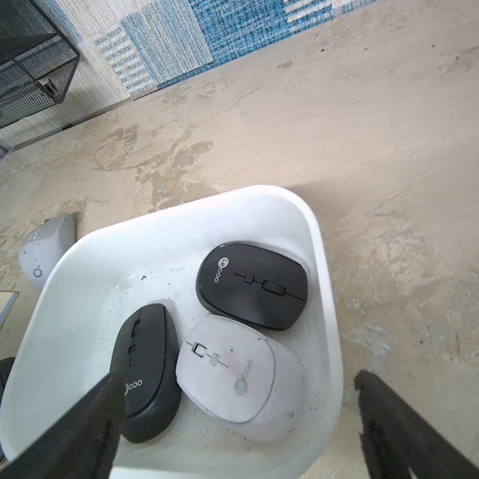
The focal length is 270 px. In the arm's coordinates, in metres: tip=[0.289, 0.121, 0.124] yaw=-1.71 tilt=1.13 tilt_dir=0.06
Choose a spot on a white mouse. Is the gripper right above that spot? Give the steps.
White mouse: at (238, 373)
Where the gripper would land: (305, 417)
Offset right in the image ≈ -0.035 m
Offset up in the image ≈ 0.021 m
Image right, in the arm's axes = (cos(yaw), sin(yaw)) = (cos(-1.71), sin(-1.71)) = (-0.139, -0.990)
Image up, in the arm's axes = (-sin(yaw), cos(yaw)) = (0.990, -0.139)
Move = offset right * image right + offset up * image up = -0.035 * (-0.139, -0.990) + 0.021 * (0.990, -0.139) = (0.026, 0.032) m
Goal = tip + move = (0.289, 0.121) + (0.026, 0.032) = (0.315, 0.153) m
Distance to move = sqrt(0.026^2 + 0.032^2) = 0.041 m
Lined up (within 0.02 m)? 0.041 >= 0.02, so no
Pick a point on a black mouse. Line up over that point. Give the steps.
Black mouse: at (251, 282)
Where the gripper would land: (305, 417)
Offset right in the image ≈ -0.026 m
Offset up in the image ≈ 0.082 m
Image right, in the arm's axes = (cos(yaw), sin(yaw)) = (cos(-1.71), sin(-1.71)) = (-0.139, -0.990)
Image up, in the arm's axes = (-sin(yaw), cos(yaw)) = (0.990, -0.139)
Move = offset right * image right + offset up * image up = -0.026 * (-0.139, -0.990) + 0.082 * (0.990, -0.139) = (0.085, 0.014) m
Goal = tip + move = (0.289, 0.121) + (0.085, 0.014) = (0.374, 0.135) m
Distance to move = sqrt(0.085^2 + 0.014^2) = 0.086 m
Lined up before moving (within 0.02 m)? 0.086 >= 0.02, so no
